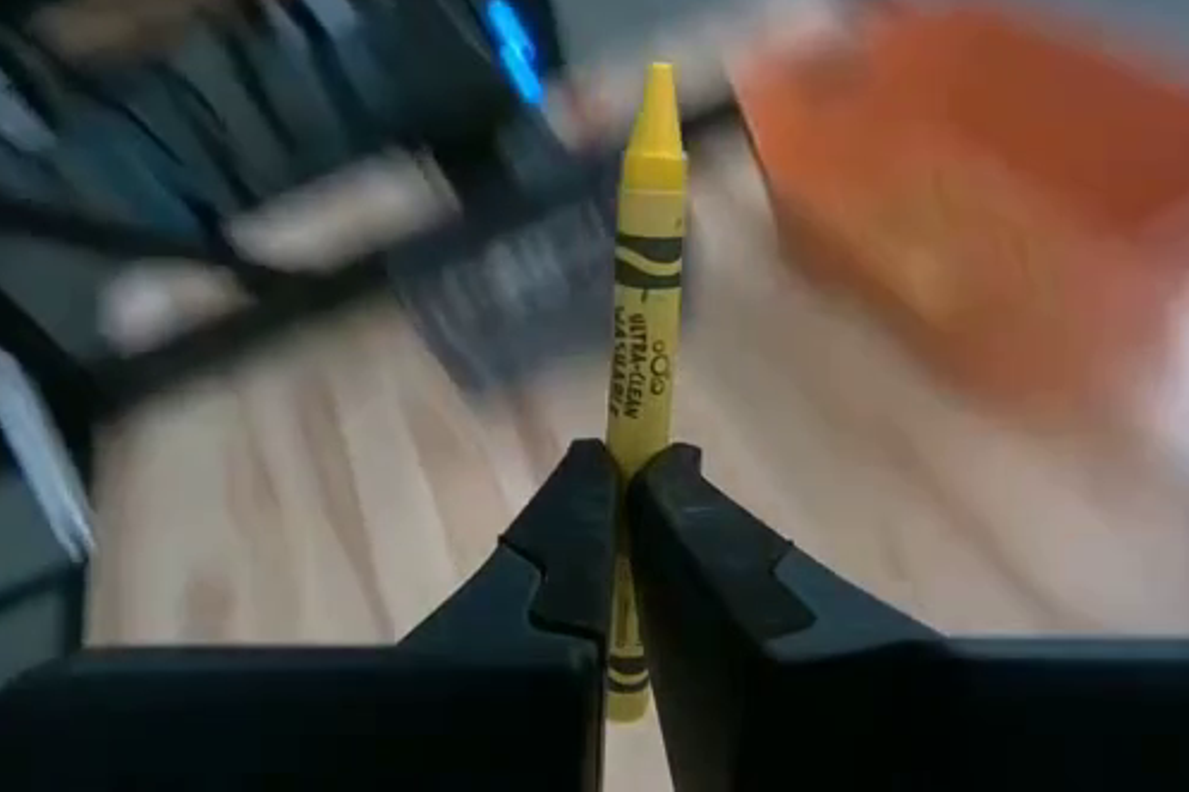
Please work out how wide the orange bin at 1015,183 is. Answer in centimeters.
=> 27.9 centimeters, roughly.
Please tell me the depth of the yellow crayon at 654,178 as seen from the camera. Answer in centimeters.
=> It's roughly 9.1 centimeters from the lens.
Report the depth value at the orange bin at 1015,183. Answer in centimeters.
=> That's 53.8 centimeters.
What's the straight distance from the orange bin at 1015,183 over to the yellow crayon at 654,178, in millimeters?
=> Straight line: 551 millimeters.
